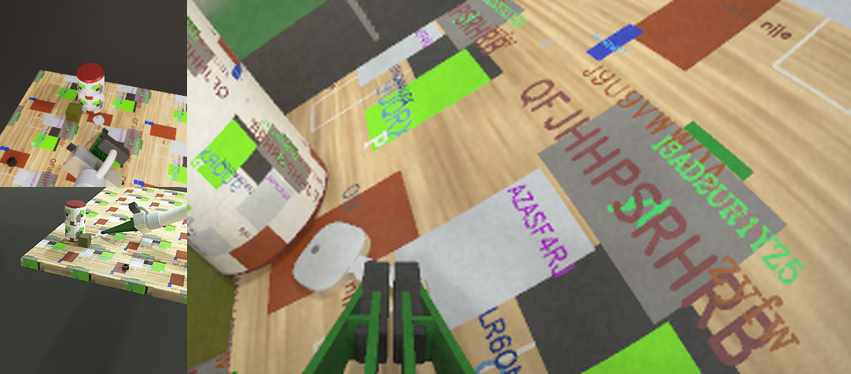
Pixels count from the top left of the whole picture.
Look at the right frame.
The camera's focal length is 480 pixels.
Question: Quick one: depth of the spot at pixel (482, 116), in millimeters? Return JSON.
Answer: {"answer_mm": 171}

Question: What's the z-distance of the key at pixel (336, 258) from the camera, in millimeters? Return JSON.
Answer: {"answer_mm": 143}

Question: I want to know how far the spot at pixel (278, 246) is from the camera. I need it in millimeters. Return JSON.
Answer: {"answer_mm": 154}

